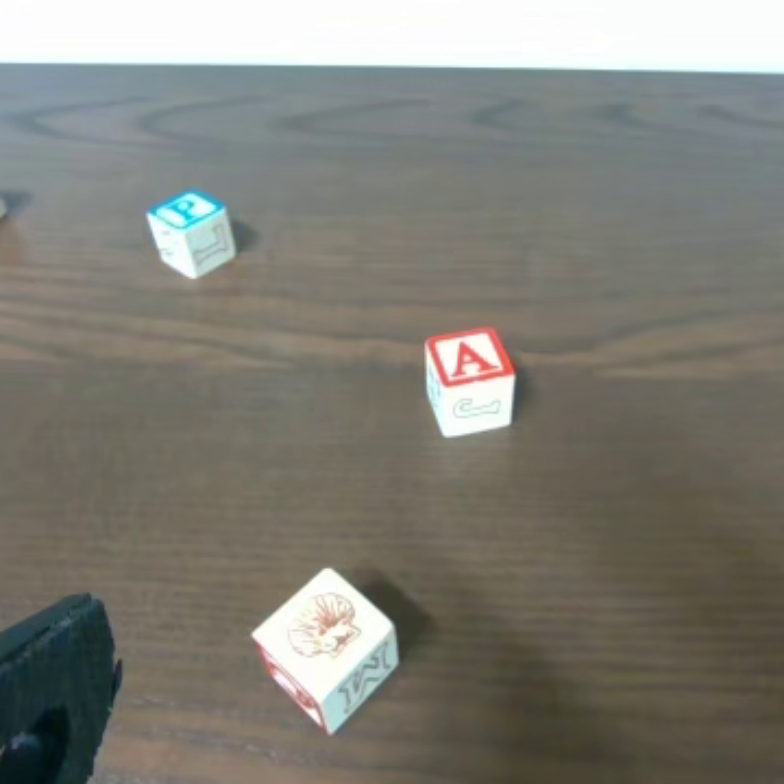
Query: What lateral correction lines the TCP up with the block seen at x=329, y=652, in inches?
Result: Left 1.3 inches.
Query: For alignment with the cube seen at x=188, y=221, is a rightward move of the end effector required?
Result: No.
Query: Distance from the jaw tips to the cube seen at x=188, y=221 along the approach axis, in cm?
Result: About 28.4 centimeters.
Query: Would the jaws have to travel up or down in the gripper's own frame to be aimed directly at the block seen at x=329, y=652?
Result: Down.
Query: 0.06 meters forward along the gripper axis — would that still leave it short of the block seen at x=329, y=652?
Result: Yes.
